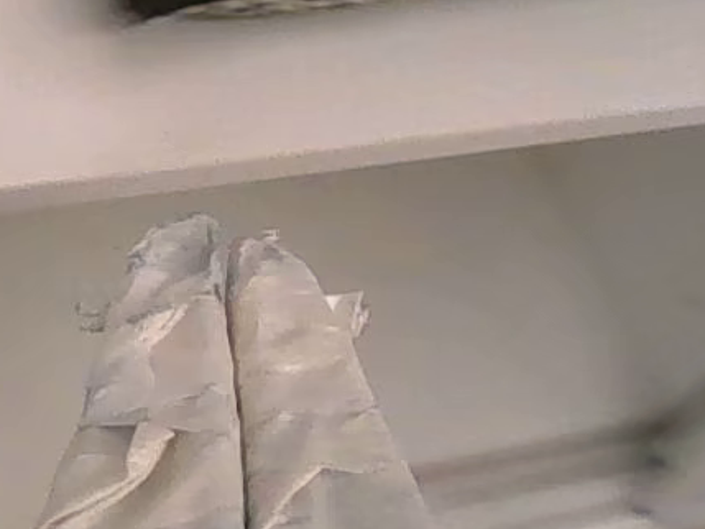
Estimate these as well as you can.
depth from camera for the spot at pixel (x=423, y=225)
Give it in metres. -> 1.155
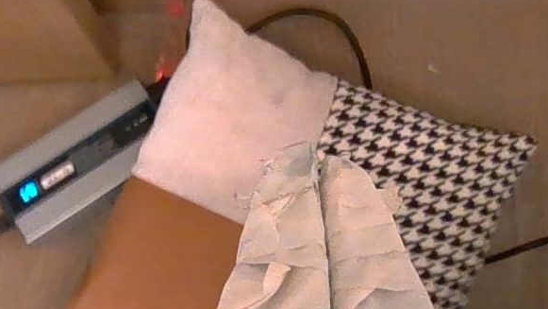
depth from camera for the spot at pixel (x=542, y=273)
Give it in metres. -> 0.761
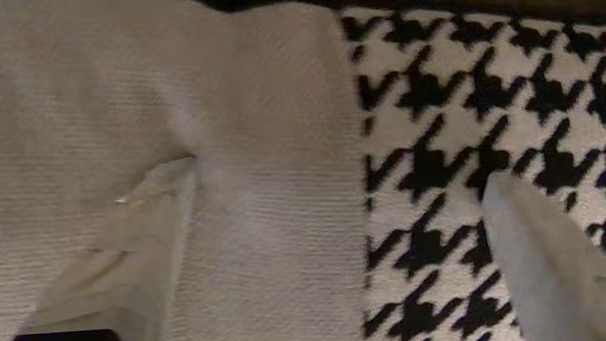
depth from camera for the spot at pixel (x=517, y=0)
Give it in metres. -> 0.222
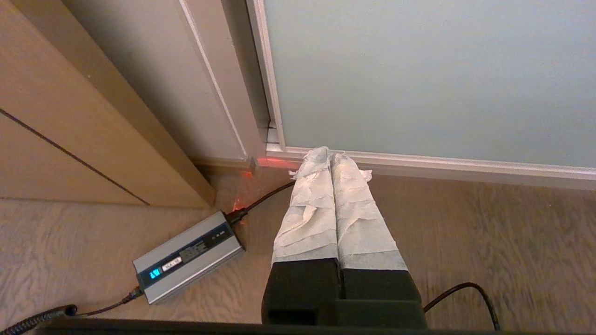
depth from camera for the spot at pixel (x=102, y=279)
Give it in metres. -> 0.678
